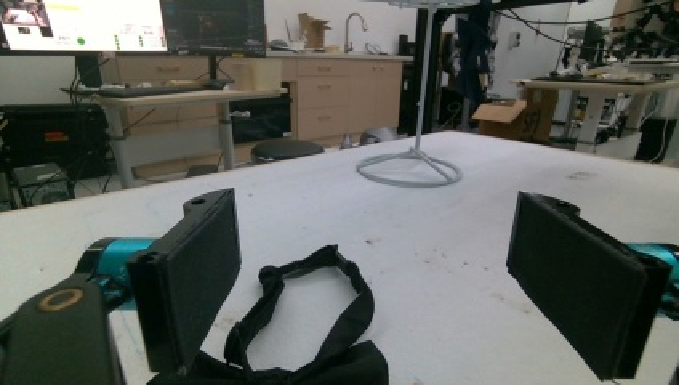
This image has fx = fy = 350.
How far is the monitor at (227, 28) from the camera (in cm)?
173.9
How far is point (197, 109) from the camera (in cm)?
234.6
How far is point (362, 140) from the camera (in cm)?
271.1
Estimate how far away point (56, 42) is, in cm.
129.9
